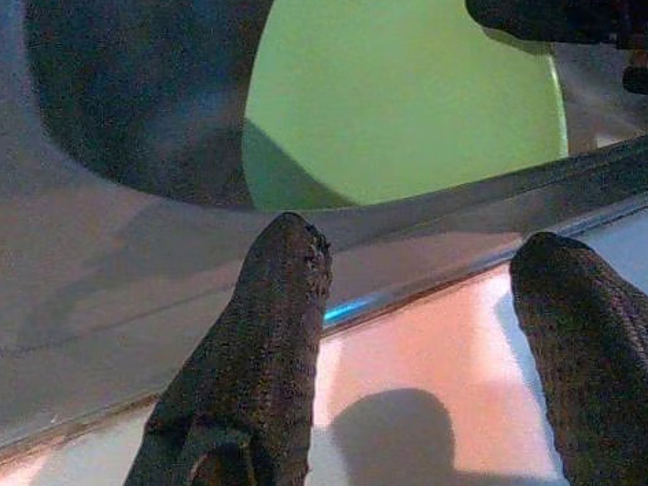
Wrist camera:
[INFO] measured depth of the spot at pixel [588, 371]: 7.3 centimetres
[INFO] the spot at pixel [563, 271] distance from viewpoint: 8.5 centimetres
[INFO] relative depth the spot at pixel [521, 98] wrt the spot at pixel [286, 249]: 13.8 centimetres
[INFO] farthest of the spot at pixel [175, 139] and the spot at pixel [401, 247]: The spot at pixel [175, 139]
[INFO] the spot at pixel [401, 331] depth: 14.4 centimetres
